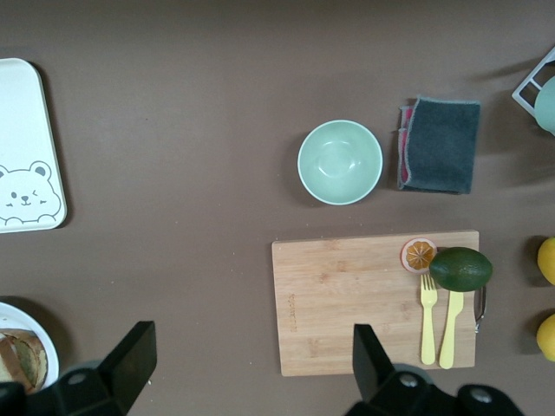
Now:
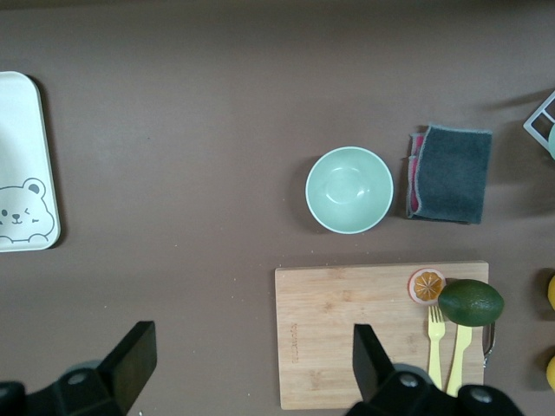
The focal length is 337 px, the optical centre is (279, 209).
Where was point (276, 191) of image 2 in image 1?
[270, 167]
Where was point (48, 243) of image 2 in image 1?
[56, 222]
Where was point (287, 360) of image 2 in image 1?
[286, 329]
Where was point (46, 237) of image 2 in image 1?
[54, 217]
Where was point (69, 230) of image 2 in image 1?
[75, 209]
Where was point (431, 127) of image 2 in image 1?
[420, 100]
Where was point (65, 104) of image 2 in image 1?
[66, 88]
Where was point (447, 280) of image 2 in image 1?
[438, 249]
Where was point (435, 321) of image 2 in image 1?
[428, 288]
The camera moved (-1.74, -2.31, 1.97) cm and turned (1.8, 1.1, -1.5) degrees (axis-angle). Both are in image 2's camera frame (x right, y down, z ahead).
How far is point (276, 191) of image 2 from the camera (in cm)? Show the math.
Same point in image 1: (270, 167)
Lens distortion: small
Without the rotation = (270, 167) rotated by (-1.8, -1.1, 1.5) degrees = (265, 177)
Shift in y = 177 - 191 = -14 px
Pixels from centre = 177 - 209 = -32 px
Depth = (focal length * move down - pixels from centre * move ahead) / shift = (337 * (-2.31) - (-32) * 1.97) / (-14) = (-778.47 - (-63.04)) / (-14) = -715.43 / (-14) = 51.1 cm
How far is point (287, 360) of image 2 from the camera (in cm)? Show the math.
Same point in image 1: (286, 329)
Lens distortion: small
Without the rotation = (286, 329) rotated by (-1.8, -1.1, 1.5) degrees = (276, 341)
Shift in y = 341 - 360 = -19 px
Pixels from centre = 341 - 209 = 132 px
Depth = (focal length * move down - pixels from centre * move ahead) / shift = (337 * (-2.31) - 132 * 1.97) / (-19) = (-778.47 - 260.04) / (-19) = -1038.51 / (-19) = 54.7 cm
